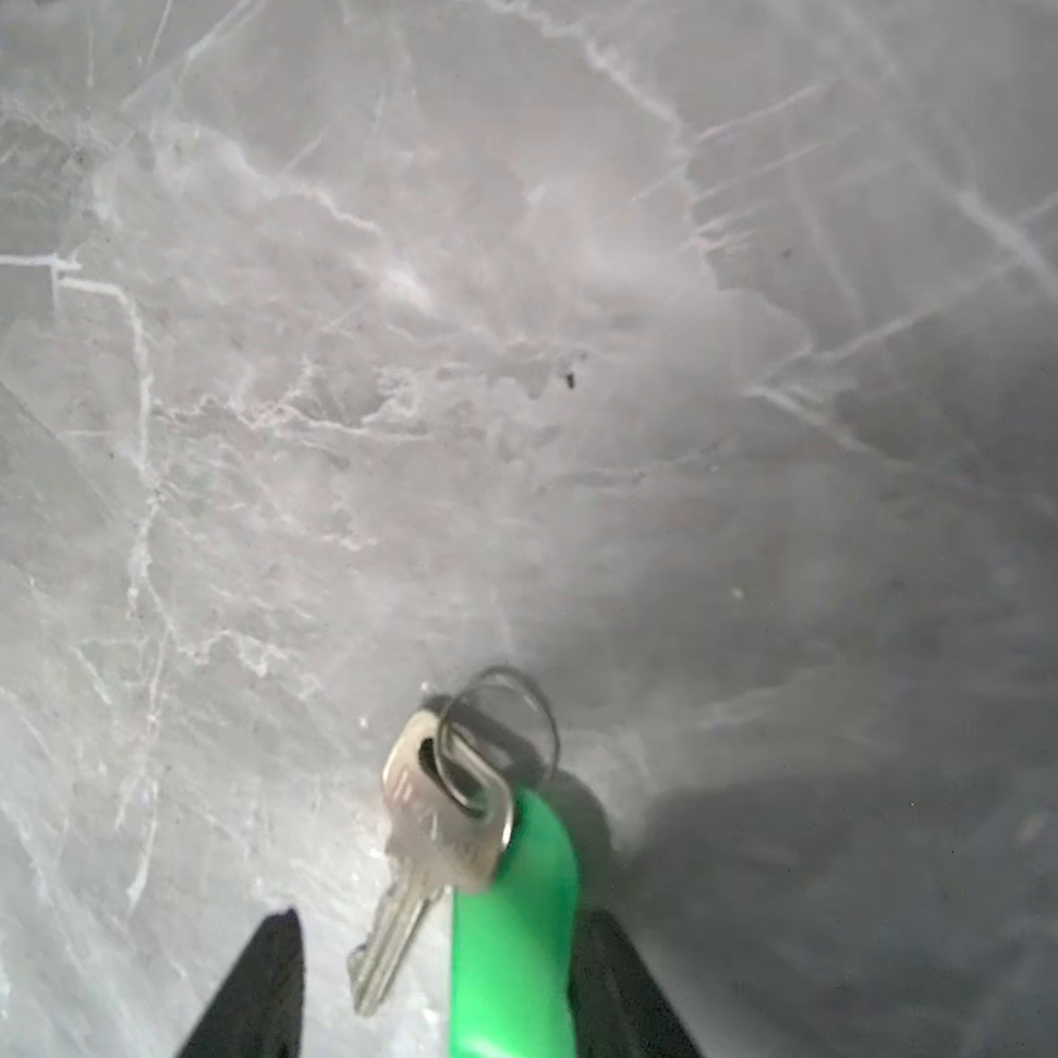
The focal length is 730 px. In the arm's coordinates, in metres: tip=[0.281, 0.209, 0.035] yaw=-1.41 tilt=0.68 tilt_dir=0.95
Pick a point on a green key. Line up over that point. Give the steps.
Green key: pixel (509, 987)
Going straight down, the gripper lands at: (479, 893)
Offset right in the picture ≈ 0.005 m
Offset up in the picture ≈ -0.011 m
Picture right, in the arm's axes = (cos(yaw), sin(yaw)) = (cos(-1.41), sin(-1.41)) = (0.160, -0.987)
Picture up, in the arm's axes = (-sin(yaw), cos(yaw)) = (0.987, 0.160)
Move = offset right × picture right + offset up × picture up = 0.005 × (0.160, -0.987) + (-0.011) × (0.987, 0.160) = (-0.010, -0.007) m
Target = tip + move = (0.281, 0.209) + (-0.010, -0.007) = (0.271, 0.202) m
Distance to move = √((-0.010)² + (-0.007)²) = 0.012 m
Lined up already (within 0.02 m)? 0.012 < 0.02, so yes
